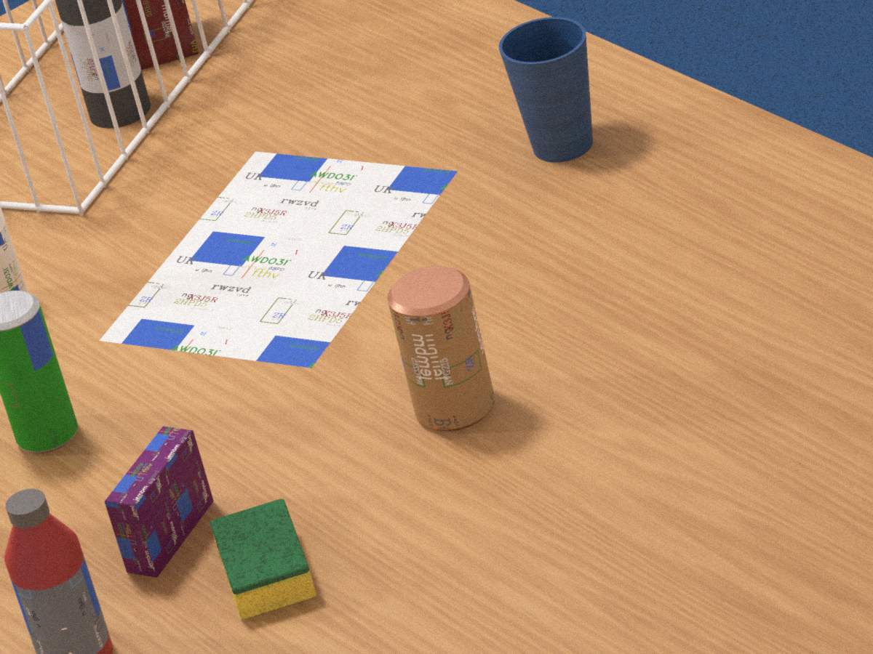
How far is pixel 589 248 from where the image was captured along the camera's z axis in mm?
2801

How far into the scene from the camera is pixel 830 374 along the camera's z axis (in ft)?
8.507

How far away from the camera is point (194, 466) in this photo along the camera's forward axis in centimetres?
257.6

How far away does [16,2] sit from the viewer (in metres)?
5.230

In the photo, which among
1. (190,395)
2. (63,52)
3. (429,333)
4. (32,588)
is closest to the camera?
(32,588)

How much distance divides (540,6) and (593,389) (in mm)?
2331

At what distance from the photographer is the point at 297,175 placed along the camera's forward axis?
2985 mm

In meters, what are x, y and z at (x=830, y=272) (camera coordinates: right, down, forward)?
(0.326, -0.045, 2.706)

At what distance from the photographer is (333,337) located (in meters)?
2.764

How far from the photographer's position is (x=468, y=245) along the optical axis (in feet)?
9.314

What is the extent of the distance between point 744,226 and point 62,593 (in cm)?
71.0

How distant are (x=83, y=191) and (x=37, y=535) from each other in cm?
69.5

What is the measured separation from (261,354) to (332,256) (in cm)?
14.4

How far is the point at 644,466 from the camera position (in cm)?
254.3

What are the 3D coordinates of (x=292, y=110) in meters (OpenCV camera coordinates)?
(-0.136, -0.205, 3.082)

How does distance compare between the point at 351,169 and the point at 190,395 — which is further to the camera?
the point at 351,169

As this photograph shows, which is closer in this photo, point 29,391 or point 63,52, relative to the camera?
point 29,391
